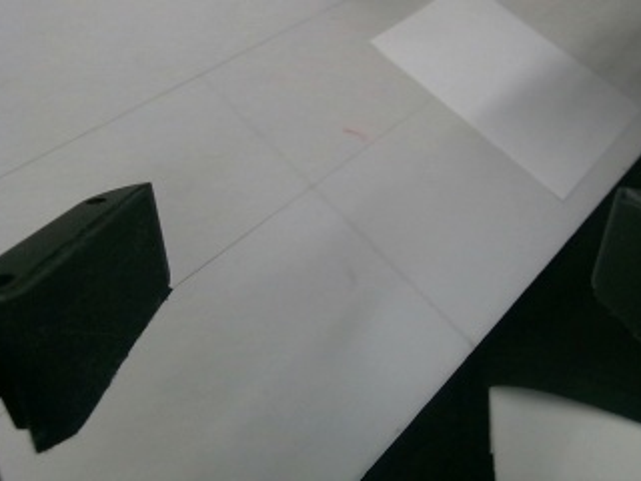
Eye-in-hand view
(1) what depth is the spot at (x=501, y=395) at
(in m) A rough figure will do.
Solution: I'd say 0.22 m.
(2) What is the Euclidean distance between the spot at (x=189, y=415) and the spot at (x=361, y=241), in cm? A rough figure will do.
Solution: About 10 cm.
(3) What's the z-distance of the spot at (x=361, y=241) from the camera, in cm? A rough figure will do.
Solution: 20 cm.
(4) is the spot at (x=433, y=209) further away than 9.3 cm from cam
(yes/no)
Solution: yes
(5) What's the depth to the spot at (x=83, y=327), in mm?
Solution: Around 67 mm.
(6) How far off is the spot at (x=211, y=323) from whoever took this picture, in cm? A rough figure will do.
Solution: Maybe 18 cm.
